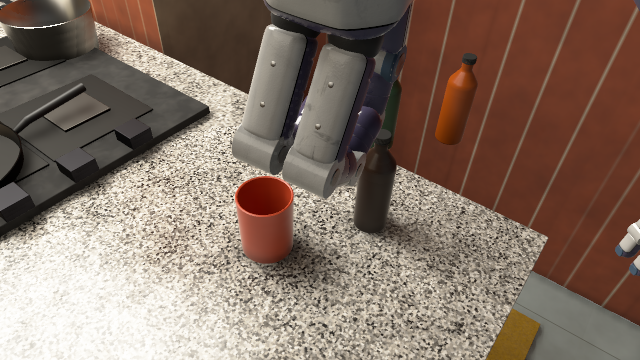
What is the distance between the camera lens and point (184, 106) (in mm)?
1177

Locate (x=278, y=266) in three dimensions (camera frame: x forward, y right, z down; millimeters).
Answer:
(852, -75, 157)

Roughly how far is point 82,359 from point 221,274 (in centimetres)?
24.6

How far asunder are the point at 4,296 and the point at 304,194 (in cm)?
56.2

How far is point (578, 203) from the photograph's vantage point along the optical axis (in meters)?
1.720

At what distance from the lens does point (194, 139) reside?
1.118m

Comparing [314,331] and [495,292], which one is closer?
[314,331]

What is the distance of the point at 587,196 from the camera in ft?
5.524

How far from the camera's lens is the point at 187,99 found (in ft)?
3.939

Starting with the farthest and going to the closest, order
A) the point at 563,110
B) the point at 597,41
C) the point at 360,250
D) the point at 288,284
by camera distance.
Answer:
1. the point at 563,110
2. the point at 597,41
3. the point at 360,250
4. the point at 288,284

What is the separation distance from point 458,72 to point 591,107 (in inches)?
29.38

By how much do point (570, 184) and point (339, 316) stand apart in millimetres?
1286

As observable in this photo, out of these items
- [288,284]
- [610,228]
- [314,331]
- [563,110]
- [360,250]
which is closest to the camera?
[314,331]

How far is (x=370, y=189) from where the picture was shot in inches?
32.95

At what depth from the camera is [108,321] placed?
2.494 ft

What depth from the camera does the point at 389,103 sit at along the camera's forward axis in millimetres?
1014

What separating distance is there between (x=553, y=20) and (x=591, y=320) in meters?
1.176

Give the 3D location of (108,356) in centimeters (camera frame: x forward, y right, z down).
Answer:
(71.7, -32.3, 27.0)

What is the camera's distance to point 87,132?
1076mm

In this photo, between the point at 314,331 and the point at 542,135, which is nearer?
the point at 314,331

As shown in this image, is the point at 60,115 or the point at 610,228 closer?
the point at 60,115

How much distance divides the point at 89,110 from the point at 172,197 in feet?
1.166

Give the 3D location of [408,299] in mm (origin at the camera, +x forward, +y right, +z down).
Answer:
(809, 153, 206)
